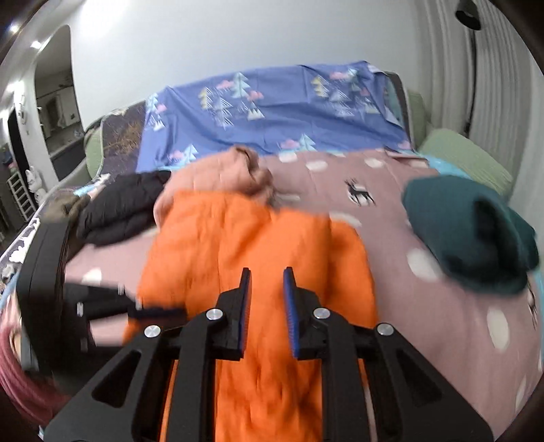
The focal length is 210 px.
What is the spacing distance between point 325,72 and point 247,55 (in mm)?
439

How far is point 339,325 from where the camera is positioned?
0.069 metres

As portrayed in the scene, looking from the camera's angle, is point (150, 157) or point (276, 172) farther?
point (150, 157)

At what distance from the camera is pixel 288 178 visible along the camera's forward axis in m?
0.609

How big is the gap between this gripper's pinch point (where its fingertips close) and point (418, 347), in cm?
19.3

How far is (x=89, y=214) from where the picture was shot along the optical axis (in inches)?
14.18

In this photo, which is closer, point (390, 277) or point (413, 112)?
point (390, 277)

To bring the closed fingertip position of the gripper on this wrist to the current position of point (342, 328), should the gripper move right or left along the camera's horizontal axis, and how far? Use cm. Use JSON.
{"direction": "right", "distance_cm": 2.6}

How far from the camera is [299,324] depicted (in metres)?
0.076

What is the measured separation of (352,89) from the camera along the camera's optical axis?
82.2cm

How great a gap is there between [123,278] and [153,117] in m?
1.054

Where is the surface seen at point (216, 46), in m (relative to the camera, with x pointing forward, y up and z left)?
(0.856, 1.006, 0.297)

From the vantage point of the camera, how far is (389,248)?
0.287 m

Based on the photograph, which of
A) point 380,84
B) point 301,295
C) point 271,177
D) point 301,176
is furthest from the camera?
point 380,84

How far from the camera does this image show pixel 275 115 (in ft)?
3.001

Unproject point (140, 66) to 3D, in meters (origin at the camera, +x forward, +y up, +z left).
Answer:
(0.890, 1.030, 0.841)

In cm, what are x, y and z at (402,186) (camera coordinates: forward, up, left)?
(50.9, 10.5, -38.4)

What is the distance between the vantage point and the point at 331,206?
1.582 ft

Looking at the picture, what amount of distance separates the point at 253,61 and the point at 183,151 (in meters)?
0.634

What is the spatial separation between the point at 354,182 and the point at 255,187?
32.8 centimetres

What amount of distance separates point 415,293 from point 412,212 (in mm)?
178

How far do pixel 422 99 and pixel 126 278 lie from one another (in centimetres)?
149.0

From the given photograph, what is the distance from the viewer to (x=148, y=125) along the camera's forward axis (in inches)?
38.53

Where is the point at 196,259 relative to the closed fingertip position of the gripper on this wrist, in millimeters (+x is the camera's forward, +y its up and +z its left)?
(60, 3, 69)

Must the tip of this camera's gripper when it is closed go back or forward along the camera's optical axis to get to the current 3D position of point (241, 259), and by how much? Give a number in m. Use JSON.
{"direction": "forward", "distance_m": 0.061}

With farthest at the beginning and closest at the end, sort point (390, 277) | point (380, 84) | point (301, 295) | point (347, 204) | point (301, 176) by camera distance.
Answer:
point (380, 84), point (301, 176), point (347, 204), point (390, 277), point (301, 295)

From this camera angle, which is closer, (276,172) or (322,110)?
(276,172)
